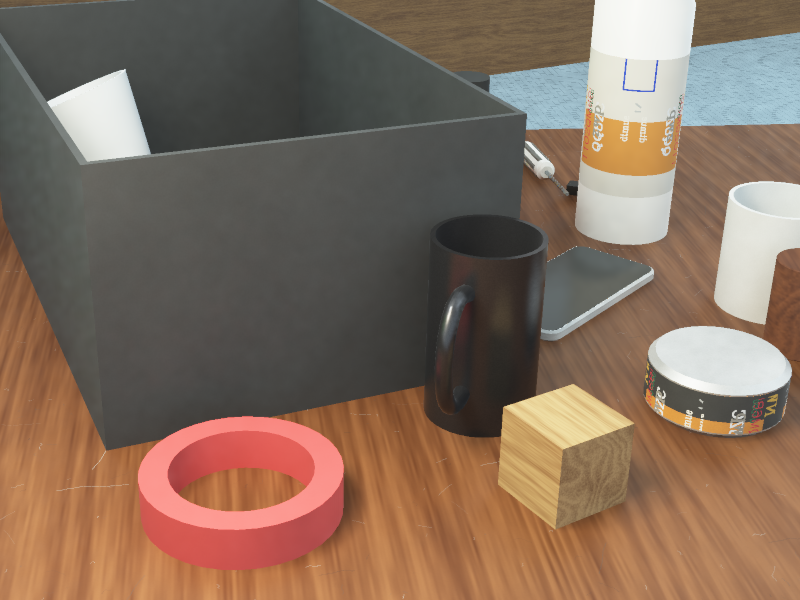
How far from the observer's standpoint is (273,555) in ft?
1.993

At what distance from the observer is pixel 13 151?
2.873 feet

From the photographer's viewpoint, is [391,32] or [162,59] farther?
[391,32]

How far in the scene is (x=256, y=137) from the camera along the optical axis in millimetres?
1071

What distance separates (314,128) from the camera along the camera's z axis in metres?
1.049

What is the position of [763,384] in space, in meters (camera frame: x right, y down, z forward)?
(0.211, 0.049, 0.717)

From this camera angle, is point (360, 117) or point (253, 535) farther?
point (360, 117)

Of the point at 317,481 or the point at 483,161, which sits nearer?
the point at 317,481

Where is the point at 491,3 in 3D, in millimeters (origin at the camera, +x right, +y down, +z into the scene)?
(330, -1069, 4464)

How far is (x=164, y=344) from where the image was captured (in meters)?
0.688

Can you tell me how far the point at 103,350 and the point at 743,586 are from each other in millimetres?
355

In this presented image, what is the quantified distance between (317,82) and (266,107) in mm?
62

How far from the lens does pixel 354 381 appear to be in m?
0.753

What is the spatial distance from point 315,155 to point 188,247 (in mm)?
86

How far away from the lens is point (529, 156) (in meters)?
1.140

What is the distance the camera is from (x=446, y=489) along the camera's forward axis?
26.52 inches

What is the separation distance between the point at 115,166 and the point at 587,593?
12.53 inches
